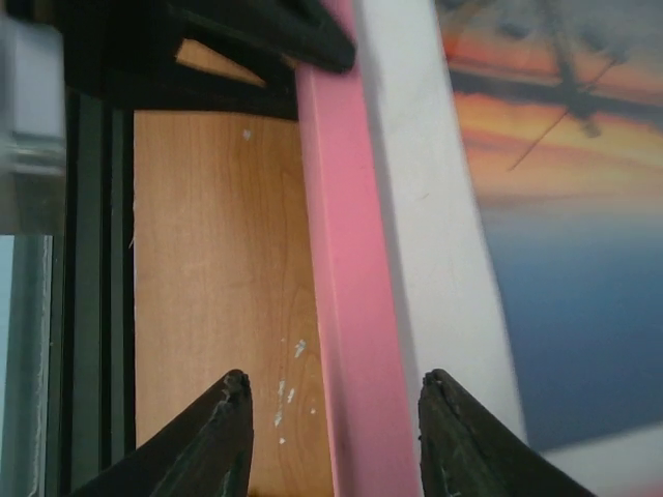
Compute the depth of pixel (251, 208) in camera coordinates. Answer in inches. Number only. 12.9
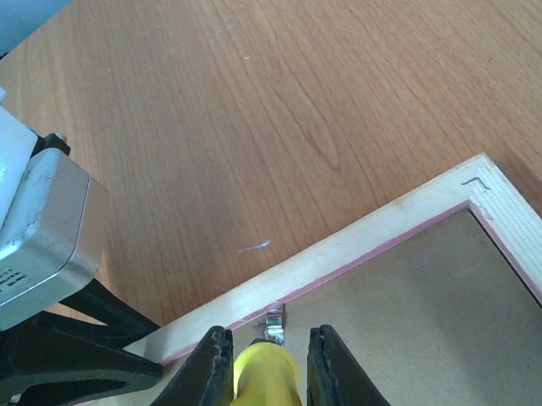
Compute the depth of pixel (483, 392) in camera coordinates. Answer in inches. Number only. 5.6
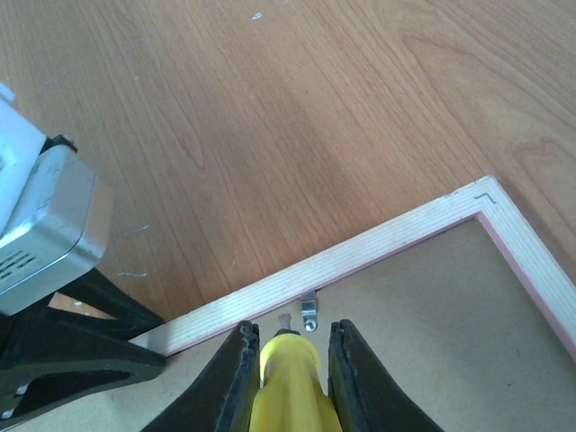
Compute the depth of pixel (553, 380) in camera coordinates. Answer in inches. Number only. 6.3
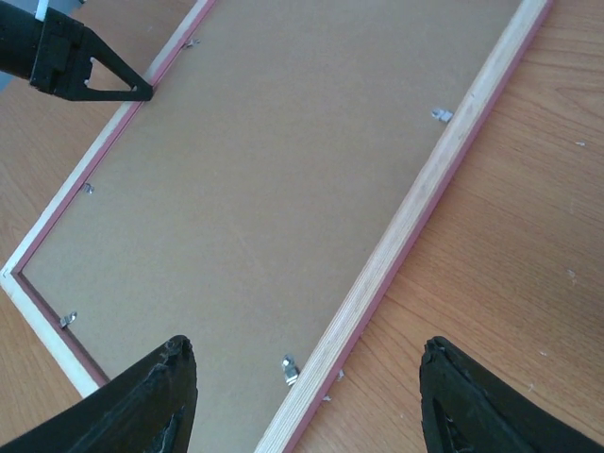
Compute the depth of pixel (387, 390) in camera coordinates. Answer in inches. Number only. 8.6
